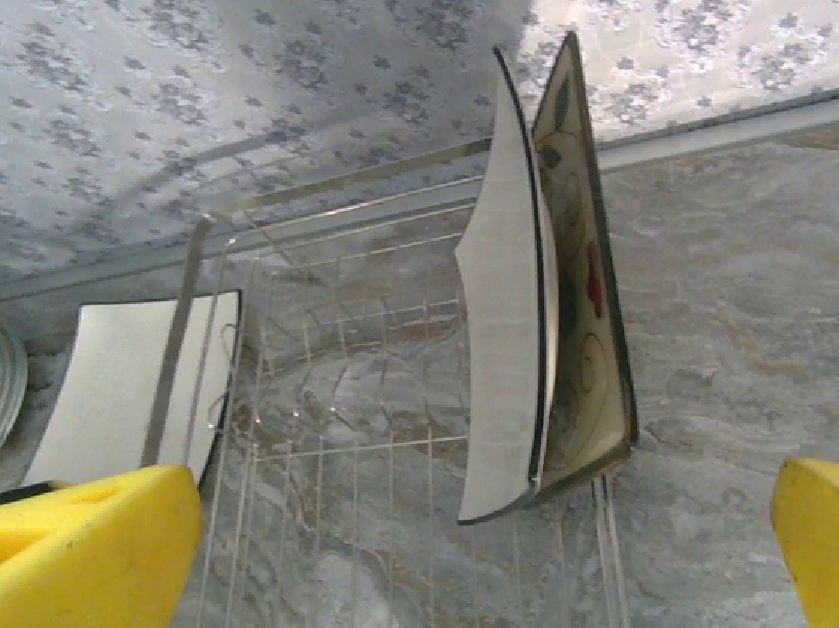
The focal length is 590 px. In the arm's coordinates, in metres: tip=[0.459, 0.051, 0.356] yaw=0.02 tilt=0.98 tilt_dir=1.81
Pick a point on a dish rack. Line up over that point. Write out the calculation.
Dish rack: pixel (329, 359)
Where the gripper would land: (655, 563)
Error right in the image ≈ -0.254 m
Error up in the image ≈ 0.170 m
Image right, in the arm's axes = (cos(yaw), sin(yaw)) = (cos(0.02), sin(0.02)) = (1.000, 0.020)
Image up, in the arm's axes = (-sin(yaw), cos(yaw)) = (-0.020, 1.000)
Move = error right × image right + error up × image up = -0.254 × (1.000, 0.020) + 0.170 × (-0.020, 1.000) = (-0.257, 0.165) m
Goal = tip + move = (0.459, 0.051) + (-0.257, 0.165) = (0.202, 0.216) m
Distance to move = √((-0.257)² + 0.165²) = 0.305 m
Lined up before moving (within 0.02 m)? 0.305 ≥ 0.02, so no
